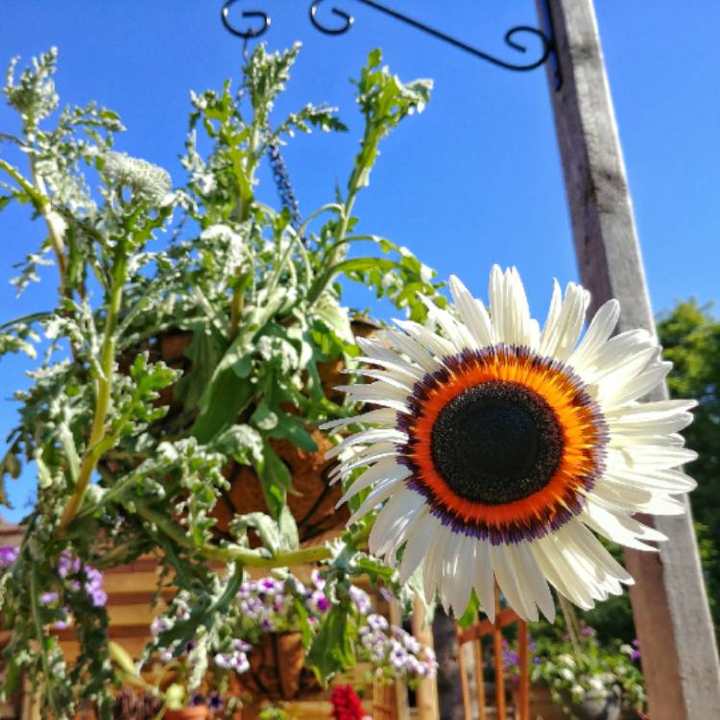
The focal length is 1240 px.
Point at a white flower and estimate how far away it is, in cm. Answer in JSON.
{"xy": [513, 447], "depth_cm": 23.5}
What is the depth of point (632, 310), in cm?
50.8
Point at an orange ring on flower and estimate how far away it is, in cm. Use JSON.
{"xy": [565, 416], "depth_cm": 24.5}
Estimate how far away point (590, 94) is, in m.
0.540
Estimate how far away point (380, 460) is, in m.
0.252
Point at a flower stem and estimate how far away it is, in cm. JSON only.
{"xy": [103, 392], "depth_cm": 45.4}
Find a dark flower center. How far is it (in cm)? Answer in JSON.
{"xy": [496, 443], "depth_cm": 23.5}
